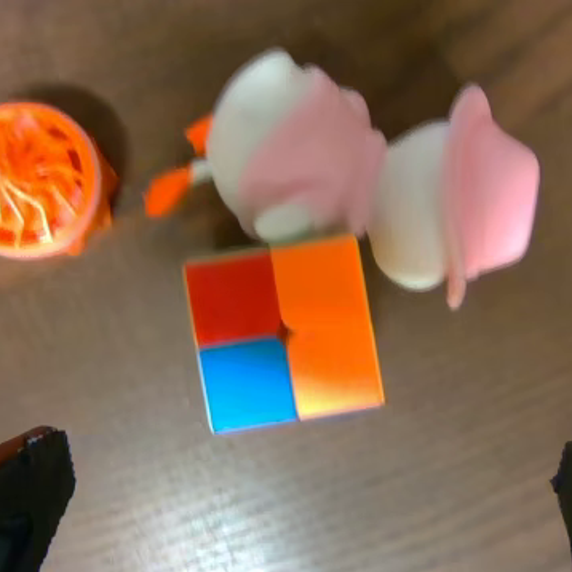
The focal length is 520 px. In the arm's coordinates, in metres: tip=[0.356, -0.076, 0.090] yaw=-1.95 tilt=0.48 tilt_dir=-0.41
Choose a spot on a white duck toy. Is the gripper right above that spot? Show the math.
White duck toy: at (436, 194)
Going straight down, the gripper lands at: (307, 420)
Offset right in the picture ~ 0.037 m
Offset up in the picture ~ 0.064 m
Picture right, in the arm's axes = (cos(yaw), sin(yaw)) = (cos(-1.95), sin(-1.95)) = (-0.370, -0.929)
Picture up, in the arm's axes = (-sin(yaw), cos(yaw)) = (0.929, -0.370)
Move = offset right * picture right + offset up * picture up = 0.037 * (-0.370, -0.929) + 0.064 * (0.929, -0.370) = (0.046, -0.058) m
New position = tip + move = (0.356, -0.076) + (0.046, -0.058) = (0.402, -0.134) m
Distance to move = sqrt(0.046**2 + (-0.058)**2) = 0.074 m
Lined up (within 0.02 m)? 0.074 >= 0.02, so no
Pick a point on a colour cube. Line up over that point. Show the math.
Colour cube: at (285, 336)
Going straight down, the gripper lands at: (307, 420)
Offset right in the picture ~ -0.006 m
Offset up in the picture ~ 0.023 m
Picture right, in the arm's axes = (cos(yaw), sin(yaw)) = (cos(-1.95), sin(-1.95)) = (-0.370, -0.929)
Picture up, in the arm's axes = (-sin(yaw), cos(yaw)) = (0.929, -0.370)
Move = offset right * picture right + offset up * picture up = -0.006 * (-0.370, -0.929) + 0.023 * (0.929, -0.370) = (0.024, -0.003) m
New position = tip + move = (0.356, -0.076) + (0.024, -0.003) = (0.380, -0.079) m
Distance to move = sqrt(0.024**2 + (-0.003)**2) = 0.024 m
Lined up to begin with (within 0.02 m)? 0.024 >= 0.02, so no
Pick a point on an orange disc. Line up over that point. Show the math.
Orange disc: at (29, 170)
Going straight down, the gripper lands at: (307, 420)
Offset right in the picture ~ -0.092 m
Offset up in the picture ~ 0.076 m
Picture right, in the arm's axes = (cos(yaw), sin(yaw)) = (cos(-1.95), sin(-1.95)) = (-0.370, -0.929)
Picture up, in the arm's axes = (-sin(yaw), cos(yaw)) = (0.929, -0.370)
Move = offset right * picture right + offset up * picture up = -0.092 * (-0.370, -0.929) + 0.076 * (0.929, -0.370) = (0.105, 0.057) m
New position = tip + move = (0.356, -0.076) + (0.105, 0.057) = (0.461, -0.019) m
Distance to move = sqrt(0.105**2 + 0.057**2) = 0.119 m
Lined up to begin with (within 0.02 m)? 0.119 >= 0.02, so no
